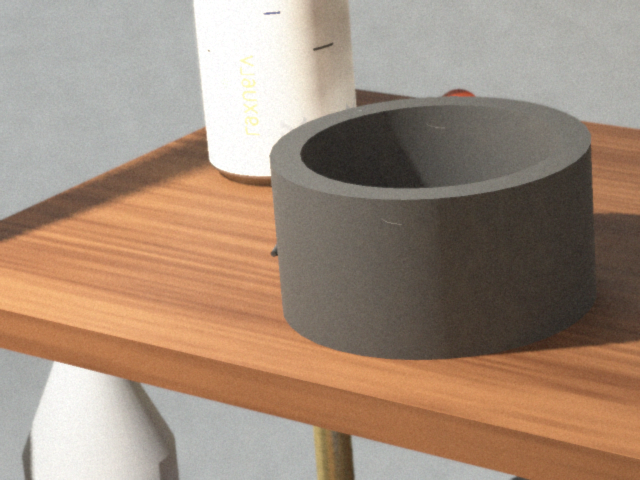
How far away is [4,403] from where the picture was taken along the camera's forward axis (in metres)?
3.28

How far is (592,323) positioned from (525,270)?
0.03m

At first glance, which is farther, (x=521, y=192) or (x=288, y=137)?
(x=288, y=137)

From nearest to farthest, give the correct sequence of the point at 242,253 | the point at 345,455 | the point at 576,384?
the point at 576,384 → the point at 242,253 → the point at 345,455

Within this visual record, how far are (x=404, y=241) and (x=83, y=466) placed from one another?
0.923ft

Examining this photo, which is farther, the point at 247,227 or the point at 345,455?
the point at 345,455

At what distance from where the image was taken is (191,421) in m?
3.17

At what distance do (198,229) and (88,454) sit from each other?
152 mm

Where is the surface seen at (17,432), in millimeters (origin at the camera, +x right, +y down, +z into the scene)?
(-413, 263, 3183)

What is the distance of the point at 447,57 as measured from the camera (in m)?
4.73

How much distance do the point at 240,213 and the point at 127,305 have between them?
0.08 m

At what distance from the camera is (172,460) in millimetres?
907

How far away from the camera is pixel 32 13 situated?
5.31 m

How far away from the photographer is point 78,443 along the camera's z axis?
0.89m

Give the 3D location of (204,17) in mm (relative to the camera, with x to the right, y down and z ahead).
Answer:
(-39, -76, 793)

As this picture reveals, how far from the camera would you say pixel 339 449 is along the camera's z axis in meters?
0.97

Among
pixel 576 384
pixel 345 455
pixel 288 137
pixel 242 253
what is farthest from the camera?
pixel 345 455

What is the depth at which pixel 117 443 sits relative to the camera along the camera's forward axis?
34.97 inches

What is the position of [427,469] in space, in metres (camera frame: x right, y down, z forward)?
(0.138, 0.294, 2.982)

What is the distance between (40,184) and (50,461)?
10.845ft

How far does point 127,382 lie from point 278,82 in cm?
16.5

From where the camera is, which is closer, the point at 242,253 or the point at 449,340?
the point at 449,340

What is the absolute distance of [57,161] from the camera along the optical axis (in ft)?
14.05
